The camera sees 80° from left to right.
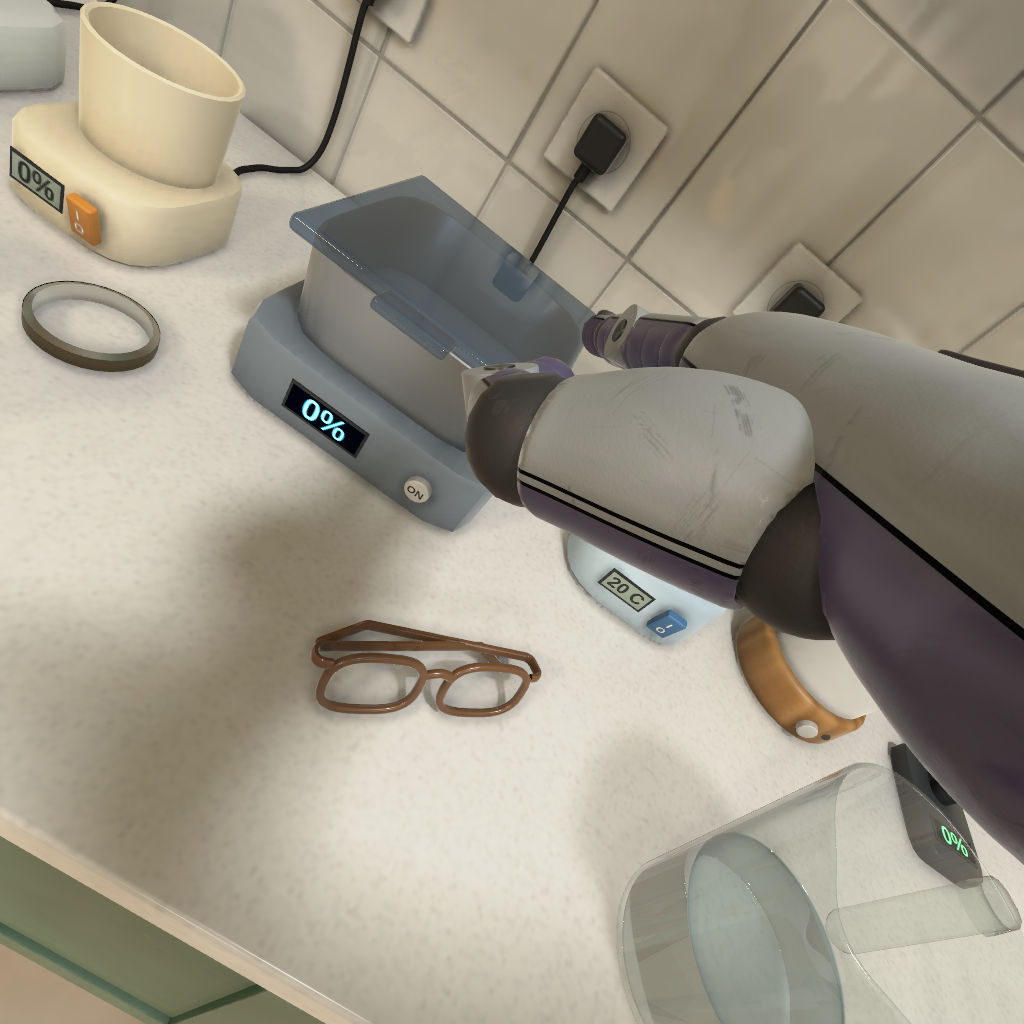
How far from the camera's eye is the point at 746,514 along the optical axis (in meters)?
0.08

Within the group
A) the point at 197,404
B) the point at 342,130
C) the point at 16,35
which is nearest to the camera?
the point at 197,404

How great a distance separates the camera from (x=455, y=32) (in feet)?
1.81

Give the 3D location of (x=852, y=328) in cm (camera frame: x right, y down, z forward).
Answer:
(5.3, -2.9, 9.5)

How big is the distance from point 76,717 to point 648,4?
2.094 ft

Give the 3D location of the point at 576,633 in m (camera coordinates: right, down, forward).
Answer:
(0.047, 0.089, 0.441)

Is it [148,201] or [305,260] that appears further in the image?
[305,260]

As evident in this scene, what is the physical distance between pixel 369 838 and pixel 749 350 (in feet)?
0.91

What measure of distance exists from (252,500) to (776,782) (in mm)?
428

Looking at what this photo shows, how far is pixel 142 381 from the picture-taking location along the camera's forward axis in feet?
1.21

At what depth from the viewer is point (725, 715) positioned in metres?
0.48

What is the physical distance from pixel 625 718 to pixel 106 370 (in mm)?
394

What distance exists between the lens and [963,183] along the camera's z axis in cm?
50.8

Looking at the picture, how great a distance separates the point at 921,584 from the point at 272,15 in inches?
30.36

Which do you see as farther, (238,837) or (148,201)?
(148,201)

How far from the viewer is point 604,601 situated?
0.47 m

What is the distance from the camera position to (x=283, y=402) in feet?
1.30

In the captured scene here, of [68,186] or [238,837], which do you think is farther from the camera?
[68,186]

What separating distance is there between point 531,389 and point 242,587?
10.73 inches

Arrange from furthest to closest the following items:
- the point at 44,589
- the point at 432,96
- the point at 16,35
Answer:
the point at 432,96
the point at 16,35
the point at 44,589

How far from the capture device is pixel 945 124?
0.49 metres

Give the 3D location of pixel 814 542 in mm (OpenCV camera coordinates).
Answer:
(37, 4, 74)

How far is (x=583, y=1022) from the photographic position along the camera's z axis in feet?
0.93
